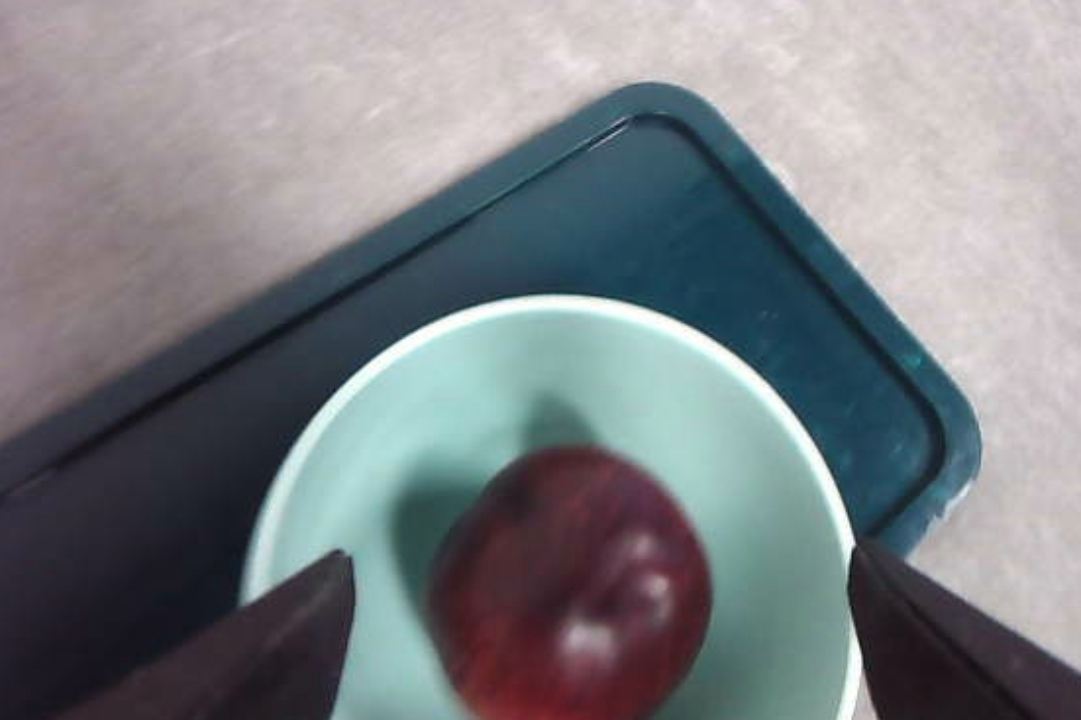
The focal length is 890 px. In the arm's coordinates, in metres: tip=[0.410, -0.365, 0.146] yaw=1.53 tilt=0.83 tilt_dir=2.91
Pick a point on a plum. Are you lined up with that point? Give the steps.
Plum: pixel (569, 599)
Spot straight below the gripper: (552, 633)
Error right in the picture ~ 0.003 m
Error up in the picture ~ 0.005 m
Picture right, in the arm's axes = (cos(yaw), sin(yaw)) = (cos(1.53), sin(1.53)) = (0.041, 0.999)
Picture up, in the arm's axes = (-sin(yaw), cos(yaw)) = (-0.999, 0.041)
Move = error right * picture right + error up * picture up = 0.003 * (0.041, 0.999) + 0.005 * (-0.999, 0.041) = (-0.005, 0.003) m
New position = tip + move = (0.410, -0.365) + (-0.005, 0.003) = (0.405, -0.362) m
Length of the move = sqrt((-0.005)**2 + 0.003**2) = 0.006 m
Lined up (within 0.02 m)? 0.006 < 0.02, so yes
